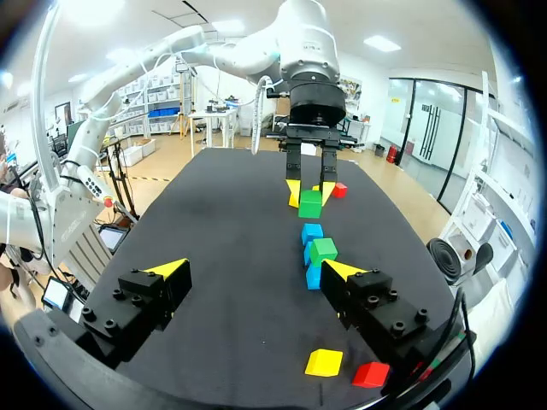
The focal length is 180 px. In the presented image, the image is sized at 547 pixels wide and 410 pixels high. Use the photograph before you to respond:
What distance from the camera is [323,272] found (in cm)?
10.0

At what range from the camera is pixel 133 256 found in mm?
243

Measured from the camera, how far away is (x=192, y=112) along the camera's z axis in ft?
12.416

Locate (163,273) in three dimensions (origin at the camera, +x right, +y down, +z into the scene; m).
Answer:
(-0.049, 0.037, 0.075)

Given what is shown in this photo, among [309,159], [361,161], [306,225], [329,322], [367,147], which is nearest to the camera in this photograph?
[329,322]

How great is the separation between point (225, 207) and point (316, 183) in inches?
11.33

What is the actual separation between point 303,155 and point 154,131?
4.620 meters

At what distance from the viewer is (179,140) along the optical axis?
136.32 inches

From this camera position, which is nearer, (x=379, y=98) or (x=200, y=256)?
(x=200, y=256)

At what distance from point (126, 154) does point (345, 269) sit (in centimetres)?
311.6

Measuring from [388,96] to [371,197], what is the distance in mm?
5238

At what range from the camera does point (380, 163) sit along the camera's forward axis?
3.354m

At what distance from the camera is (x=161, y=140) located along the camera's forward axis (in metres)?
3.475

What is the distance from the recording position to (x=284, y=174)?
1.821 ft

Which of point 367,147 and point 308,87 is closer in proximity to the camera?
point 308,87

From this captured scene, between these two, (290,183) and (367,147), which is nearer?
(290,183)

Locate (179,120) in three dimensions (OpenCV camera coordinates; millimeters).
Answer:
(-1964, -1870, 3734)

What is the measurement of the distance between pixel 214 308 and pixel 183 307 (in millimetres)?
42

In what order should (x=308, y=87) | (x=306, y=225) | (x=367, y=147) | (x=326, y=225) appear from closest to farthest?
(x=308, y=87) < (x=306, y=225) < (x=326, y=225) < (x=367, y=147)

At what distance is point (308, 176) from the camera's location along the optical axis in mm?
559

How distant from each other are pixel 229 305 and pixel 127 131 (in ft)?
14.955

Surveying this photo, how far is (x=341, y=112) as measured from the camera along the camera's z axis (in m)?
0.174

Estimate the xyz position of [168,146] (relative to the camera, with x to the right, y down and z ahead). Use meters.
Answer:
(-1.822, -1.024, 3.107)
